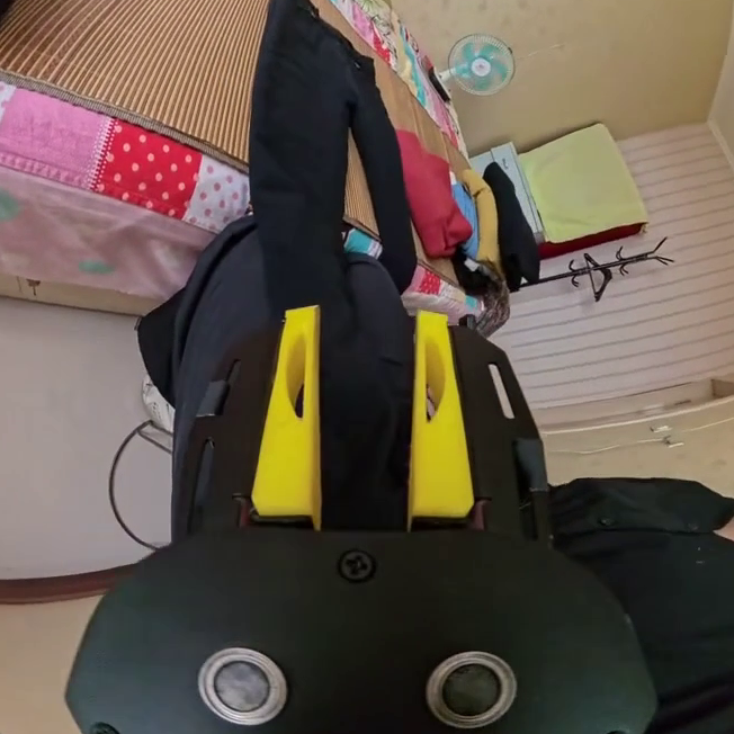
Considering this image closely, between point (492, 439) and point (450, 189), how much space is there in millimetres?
895

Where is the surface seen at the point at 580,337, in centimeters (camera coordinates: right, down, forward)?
(177.5, -19.7, 229.5)

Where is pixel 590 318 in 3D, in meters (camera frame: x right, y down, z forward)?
(1.852, -0.349, 2.230)

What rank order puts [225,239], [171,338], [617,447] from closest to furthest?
[225,239], [171,338], [617,447]

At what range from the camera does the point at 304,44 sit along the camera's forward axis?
0.406m

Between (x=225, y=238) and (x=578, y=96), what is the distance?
9.255 ft

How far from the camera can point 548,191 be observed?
6.767ft

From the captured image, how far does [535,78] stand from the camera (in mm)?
1407

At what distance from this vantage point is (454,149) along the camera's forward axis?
124.1 centimetres

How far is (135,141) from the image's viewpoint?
22.0 centimetres

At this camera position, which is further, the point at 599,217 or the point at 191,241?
the point at 599,217

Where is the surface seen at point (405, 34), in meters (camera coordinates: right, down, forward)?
(0.203, -1.750, 1.083)

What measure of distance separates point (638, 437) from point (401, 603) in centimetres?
176.4

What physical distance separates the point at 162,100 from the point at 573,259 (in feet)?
9.326

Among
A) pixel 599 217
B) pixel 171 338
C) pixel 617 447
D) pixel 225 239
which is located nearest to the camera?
pixel 225 239

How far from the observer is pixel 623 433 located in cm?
131.0

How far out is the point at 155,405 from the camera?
0.680m

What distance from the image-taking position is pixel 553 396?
2.461m

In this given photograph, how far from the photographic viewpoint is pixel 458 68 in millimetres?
1206

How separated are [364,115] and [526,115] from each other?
2.279 m

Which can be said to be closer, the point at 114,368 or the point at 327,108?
the point at 327,108

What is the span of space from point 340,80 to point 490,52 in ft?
4.576
